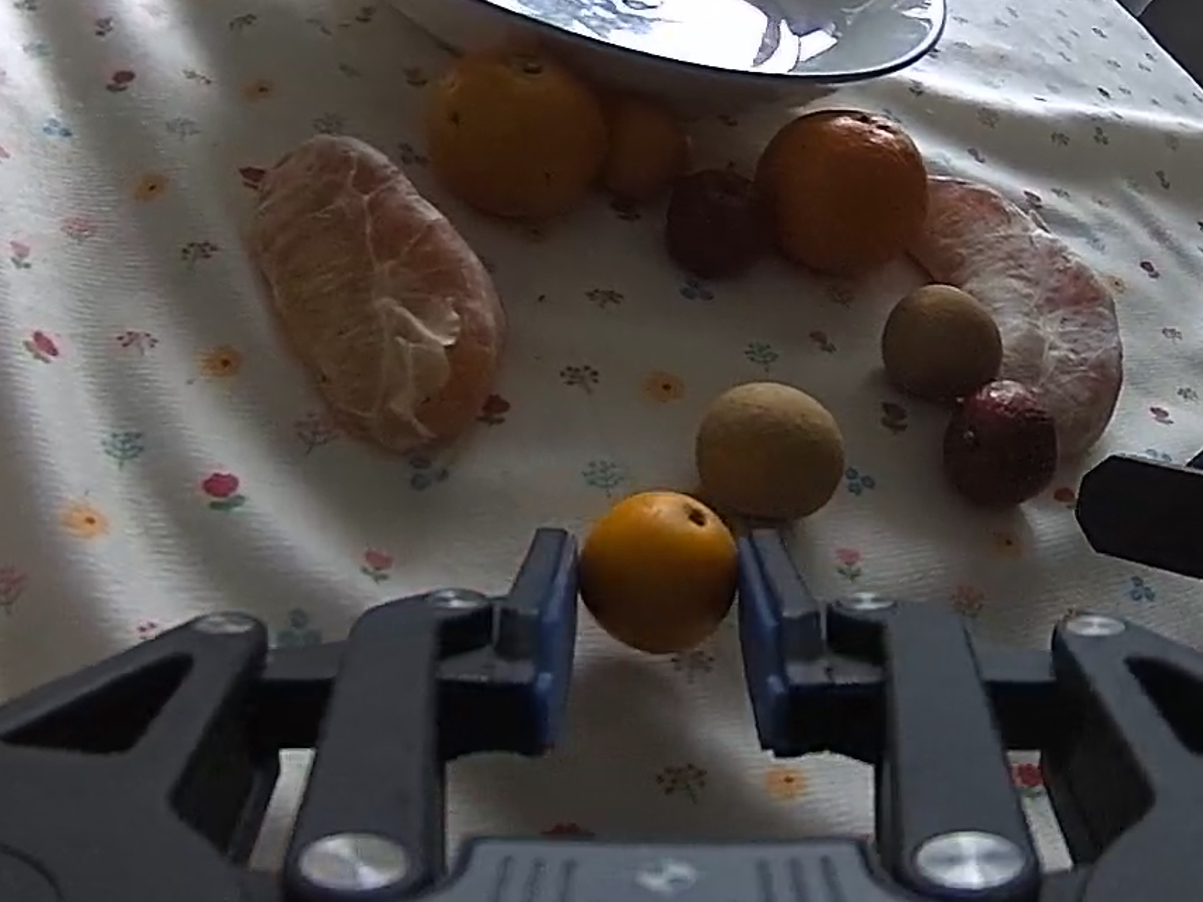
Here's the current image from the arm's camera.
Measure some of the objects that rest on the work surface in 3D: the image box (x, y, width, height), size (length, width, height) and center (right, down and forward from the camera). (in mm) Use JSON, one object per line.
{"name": "peeled pomelo segment", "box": [247, 136, 258, 319], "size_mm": [70, 31, 20], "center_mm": [-45, -30, 193]}
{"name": "round tan fruit", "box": [695, 383, 151, 138], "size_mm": [27, 17, 20], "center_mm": [30, 3, 193]}

